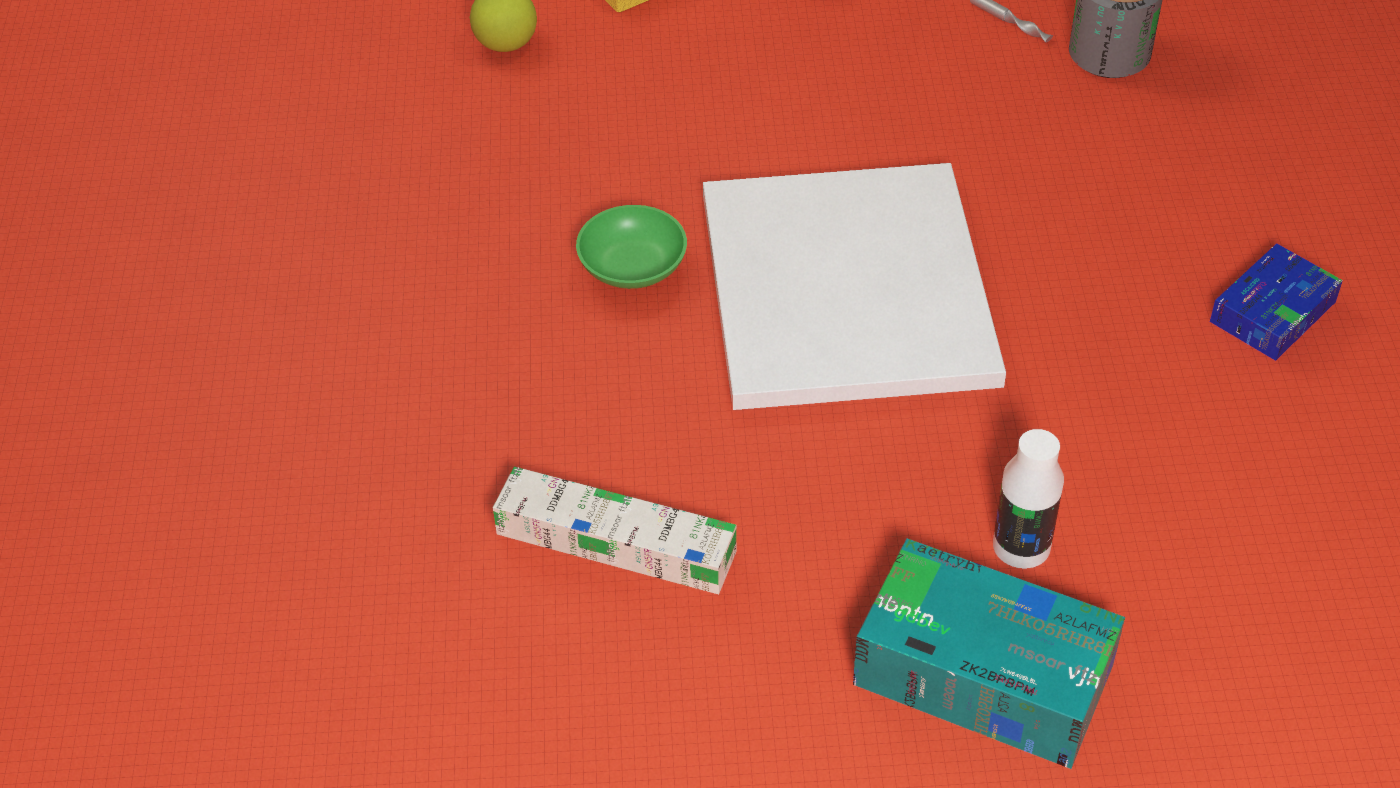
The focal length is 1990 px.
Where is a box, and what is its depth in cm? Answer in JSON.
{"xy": [616, 529], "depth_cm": 153.0}
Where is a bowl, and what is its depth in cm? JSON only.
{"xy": [631, 246], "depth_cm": 177.9}
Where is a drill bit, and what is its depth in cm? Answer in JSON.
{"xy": [1011, 18], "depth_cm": 197.4}
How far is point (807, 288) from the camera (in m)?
1.718
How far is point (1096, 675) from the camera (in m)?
1.402
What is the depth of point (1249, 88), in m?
1.912
